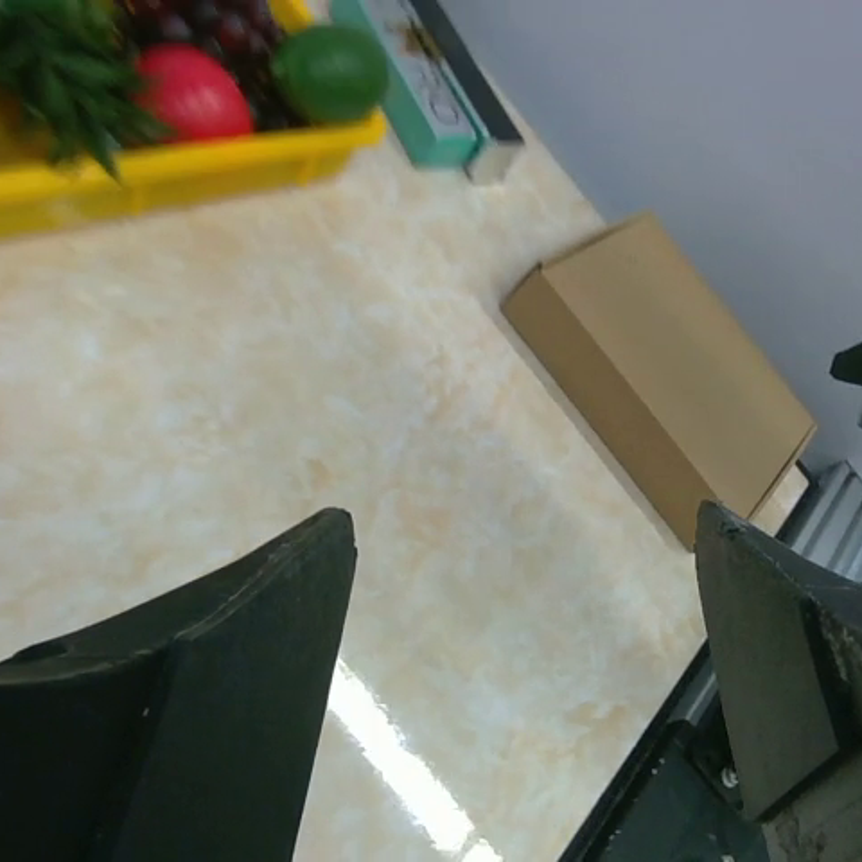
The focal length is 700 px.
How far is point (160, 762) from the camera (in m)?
0.071
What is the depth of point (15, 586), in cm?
33.7
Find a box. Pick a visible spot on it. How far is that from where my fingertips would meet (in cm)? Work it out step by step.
Where the fingertips would meet: at (521, 522), depth ~ 14.9 cm
Box: at (690, 404), depth ~ 57.3 cm
Forward = object depth - fingertip depth = 57.3 - 14.9 = 42.4 cm
Right of the fingertips ~ 14.0 cm
Down from the fingertips ~ -4.1 cm
Straight-line distance = sqrt(forward**2 + right**2 + down**2) = sqrt(42.4**2 + 14.0**2 + (-4.1)**2) = 44.8 cm
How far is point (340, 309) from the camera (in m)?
0.508
